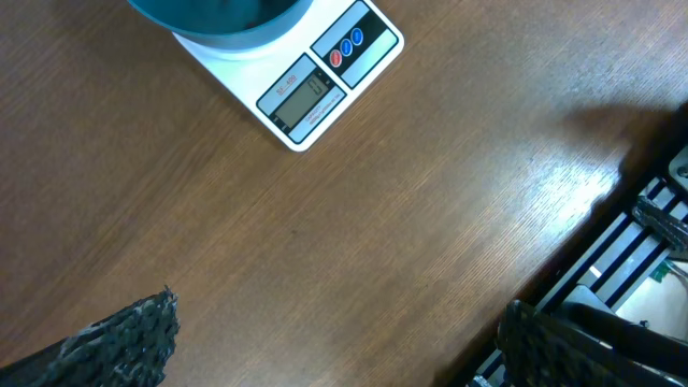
The range from the camera to the white scale at x=297, y=85 is 32.5cm.
In the end effector frame, the vertical misalignment between the approach axis and the white scale at x=297, y=85 is 2.0cm up.
Relative to the jaws, the side-to-side position of the white scale at x=297, y=85 is 4.4cm left.
